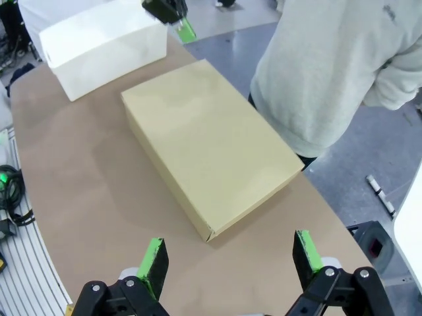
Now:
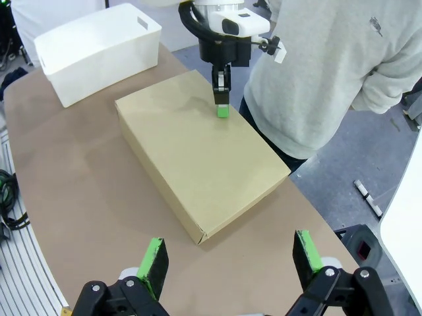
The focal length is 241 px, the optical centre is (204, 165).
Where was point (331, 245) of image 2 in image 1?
[343, 242]
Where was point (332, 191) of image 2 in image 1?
[345, 186]
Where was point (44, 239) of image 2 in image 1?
[49, 235]
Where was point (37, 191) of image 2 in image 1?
[43, 187]
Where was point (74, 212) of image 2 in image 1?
[79, 208]
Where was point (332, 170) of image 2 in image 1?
[345, 165]
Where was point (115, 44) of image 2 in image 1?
[121, 35]
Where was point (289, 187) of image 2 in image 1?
[302, 182]
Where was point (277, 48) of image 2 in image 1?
moved
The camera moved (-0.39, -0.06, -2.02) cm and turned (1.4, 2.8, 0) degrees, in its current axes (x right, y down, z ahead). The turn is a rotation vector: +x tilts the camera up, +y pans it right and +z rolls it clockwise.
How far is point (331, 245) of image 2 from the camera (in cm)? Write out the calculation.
Same point in image 1: (343, 242)
Lens distortion: too large to triangulate
Depth by eye: about 45.8 cm
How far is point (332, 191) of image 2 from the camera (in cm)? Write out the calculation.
Same point in image 1: (345, 186)
Lens distortion: too large to triangulate
Depth by eye: about 148.1 cm
